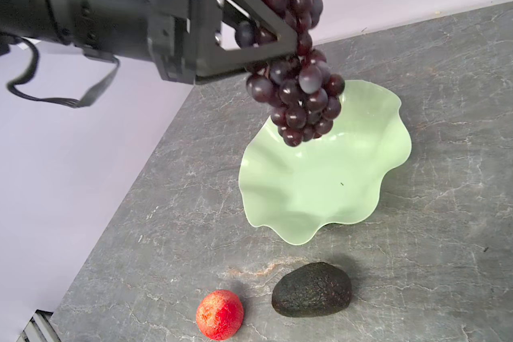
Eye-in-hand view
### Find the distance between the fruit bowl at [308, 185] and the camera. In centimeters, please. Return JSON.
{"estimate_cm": 39.5}

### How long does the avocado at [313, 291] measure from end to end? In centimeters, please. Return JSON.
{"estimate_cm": 8.5}

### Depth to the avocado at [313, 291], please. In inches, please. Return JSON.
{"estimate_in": 10.7}

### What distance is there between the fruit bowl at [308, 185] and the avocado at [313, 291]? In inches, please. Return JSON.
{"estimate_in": 6.5}

